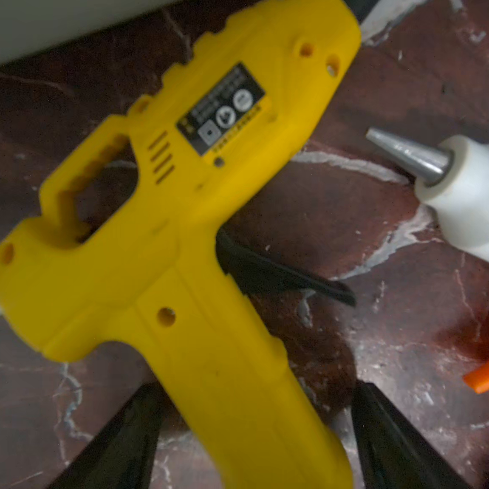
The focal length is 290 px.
Query: How much should the end effector move right or left, up or down, and forward or back to get to the yellow glue gun? Reply in plain English.
Result: 28 millimeters to the left, 47 millimeters up and 7 millimeters back.
